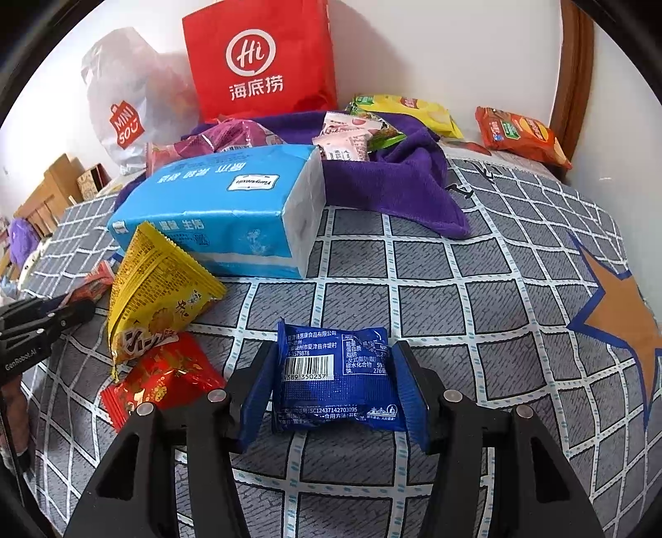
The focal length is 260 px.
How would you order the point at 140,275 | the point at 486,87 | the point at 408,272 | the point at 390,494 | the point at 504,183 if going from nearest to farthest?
the point at 390,494
the point at 140,275
the point at 408,272
the point at 504,183
the point at 486,87

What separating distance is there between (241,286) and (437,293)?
0.120m

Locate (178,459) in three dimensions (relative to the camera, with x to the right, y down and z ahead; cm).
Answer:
(-7.8, 8.8, 8.4)

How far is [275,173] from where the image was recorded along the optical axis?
13.1 cm

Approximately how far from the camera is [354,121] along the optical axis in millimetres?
244

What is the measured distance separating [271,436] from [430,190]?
0.180 metres

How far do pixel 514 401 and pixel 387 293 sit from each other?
9.4 cm

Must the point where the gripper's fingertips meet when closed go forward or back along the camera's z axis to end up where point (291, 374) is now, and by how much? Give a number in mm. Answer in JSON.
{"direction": "back", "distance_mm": 24}

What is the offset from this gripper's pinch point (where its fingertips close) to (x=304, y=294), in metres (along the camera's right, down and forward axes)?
(-0.020, -0.029, 0.018)

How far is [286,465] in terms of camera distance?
82 mm

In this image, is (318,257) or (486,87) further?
(486,87)

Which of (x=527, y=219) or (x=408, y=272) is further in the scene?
(x=527, y=219)

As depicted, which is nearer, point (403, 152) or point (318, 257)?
point (318, 257)

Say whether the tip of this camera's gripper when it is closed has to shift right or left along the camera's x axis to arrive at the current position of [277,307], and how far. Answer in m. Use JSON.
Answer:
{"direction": "left", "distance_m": 0.035}

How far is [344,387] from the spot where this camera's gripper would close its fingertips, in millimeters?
30

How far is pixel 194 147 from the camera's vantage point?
0.683ft

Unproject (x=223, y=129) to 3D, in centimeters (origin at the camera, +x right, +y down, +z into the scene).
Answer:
(-11.4, -15.4, 20.6)

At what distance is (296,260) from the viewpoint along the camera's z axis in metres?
0.139

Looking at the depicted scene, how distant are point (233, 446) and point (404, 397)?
0.065 m

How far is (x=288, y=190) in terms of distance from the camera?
0.121 m

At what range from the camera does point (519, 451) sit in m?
0.046

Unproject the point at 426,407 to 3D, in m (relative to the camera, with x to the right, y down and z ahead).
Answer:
(0.029, 0.040, 0.071)

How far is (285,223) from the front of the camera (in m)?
0.117

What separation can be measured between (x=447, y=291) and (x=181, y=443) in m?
0.151

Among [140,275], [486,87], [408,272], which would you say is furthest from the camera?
[486,87]

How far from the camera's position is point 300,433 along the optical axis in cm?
9.3

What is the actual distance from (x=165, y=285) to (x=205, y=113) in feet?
1.287
